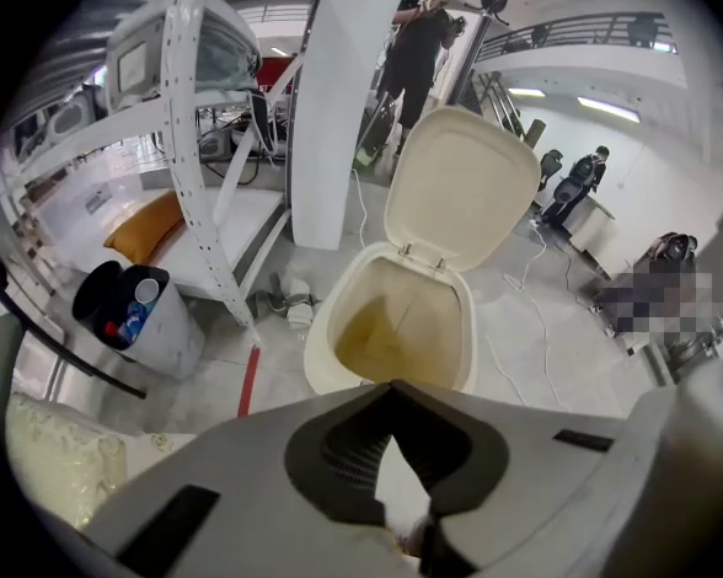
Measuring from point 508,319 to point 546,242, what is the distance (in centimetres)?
92.6

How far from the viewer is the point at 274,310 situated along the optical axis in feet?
1.92

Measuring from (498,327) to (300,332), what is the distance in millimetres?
869

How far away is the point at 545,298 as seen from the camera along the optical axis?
979 millimetres

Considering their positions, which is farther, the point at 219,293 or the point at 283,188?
the point at 283,188

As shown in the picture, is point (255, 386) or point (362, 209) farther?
point (362, 209)

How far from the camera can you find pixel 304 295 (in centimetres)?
60.7

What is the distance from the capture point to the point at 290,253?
2.577ft

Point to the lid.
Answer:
(464,186)

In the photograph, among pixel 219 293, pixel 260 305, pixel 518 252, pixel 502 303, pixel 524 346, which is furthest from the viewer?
pixel 518 252

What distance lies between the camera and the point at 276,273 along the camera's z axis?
27.34 inches

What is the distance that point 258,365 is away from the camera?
0.49 m

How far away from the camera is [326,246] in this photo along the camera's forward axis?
0.83m

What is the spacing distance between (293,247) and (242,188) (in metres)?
0.38

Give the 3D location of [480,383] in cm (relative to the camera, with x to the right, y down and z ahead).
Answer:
(44.0, 35.8, 56.8)

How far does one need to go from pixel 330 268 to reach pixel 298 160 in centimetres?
42.3

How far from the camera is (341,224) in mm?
765

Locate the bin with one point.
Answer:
(319,340)

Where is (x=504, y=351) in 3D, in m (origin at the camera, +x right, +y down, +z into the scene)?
(0.638, 0.282, 0.667)
